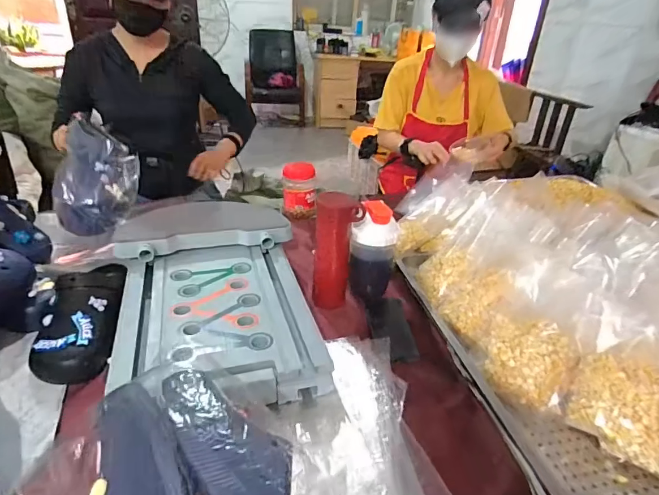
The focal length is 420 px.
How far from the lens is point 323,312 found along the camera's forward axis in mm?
809

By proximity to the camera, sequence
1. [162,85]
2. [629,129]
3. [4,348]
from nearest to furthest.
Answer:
1. [4,348]
2. [162,85]
3. [629,129]

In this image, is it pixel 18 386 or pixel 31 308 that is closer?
pixel 18 386

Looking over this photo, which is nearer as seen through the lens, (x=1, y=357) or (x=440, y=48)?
(x=1, y=357)

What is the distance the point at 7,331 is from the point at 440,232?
2.859 feet

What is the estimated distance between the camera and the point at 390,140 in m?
1.60

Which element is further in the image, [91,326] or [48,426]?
[91,326]

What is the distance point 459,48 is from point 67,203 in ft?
3.97

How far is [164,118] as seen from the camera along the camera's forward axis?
1.40m

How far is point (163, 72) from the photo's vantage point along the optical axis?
133.9cm

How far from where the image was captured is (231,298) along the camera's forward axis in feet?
2.41

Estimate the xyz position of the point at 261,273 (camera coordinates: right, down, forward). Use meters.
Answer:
(-0.131, 0.051, 0.810)

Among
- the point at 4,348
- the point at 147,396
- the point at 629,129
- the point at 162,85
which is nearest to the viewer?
the point at 147,396

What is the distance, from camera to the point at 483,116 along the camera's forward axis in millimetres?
1591

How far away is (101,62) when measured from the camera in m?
1.26

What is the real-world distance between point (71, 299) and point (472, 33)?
4.251 feet

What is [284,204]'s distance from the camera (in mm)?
1201

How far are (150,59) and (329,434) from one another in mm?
1245

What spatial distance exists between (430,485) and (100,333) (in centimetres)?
52.7

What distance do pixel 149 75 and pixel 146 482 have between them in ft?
4.14

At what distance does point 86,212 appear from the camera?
3.115 feet

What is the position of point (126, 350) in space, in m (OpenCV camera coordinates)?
(-0.294, 0.149, 0.612)

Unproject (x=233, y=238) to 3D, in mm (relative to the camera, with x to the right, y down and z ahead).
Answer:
(-200, -19, 876)
